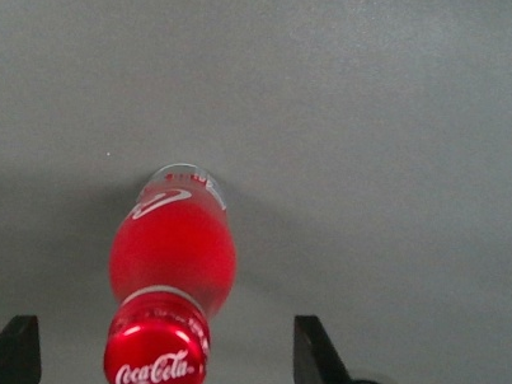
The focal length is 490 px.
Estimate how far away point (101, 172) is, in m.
0.302
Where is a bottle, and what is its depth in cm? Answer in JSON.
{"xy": [173, 256], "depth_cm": 17.4}
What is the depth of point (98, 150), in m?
0.301
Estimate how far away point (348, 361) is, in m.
0.323
